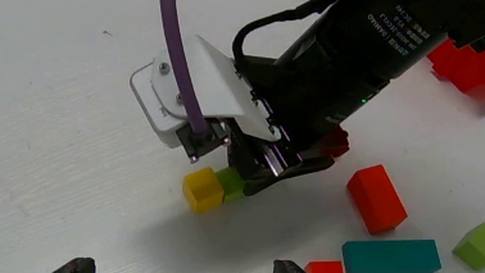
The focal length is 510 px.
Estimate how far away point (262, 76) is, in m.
0.308
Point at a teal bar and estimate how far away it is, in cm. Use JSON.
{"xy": [367, 259], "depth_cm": 40.0}
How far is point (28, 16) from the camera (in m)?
0.484
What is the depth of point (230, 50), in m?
0.486
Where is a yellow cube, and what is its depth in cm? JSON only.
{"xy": [202, 186], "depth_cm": 39.9}
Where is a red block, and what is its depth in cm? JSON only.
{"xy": [372, 192], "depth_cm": 41.1}
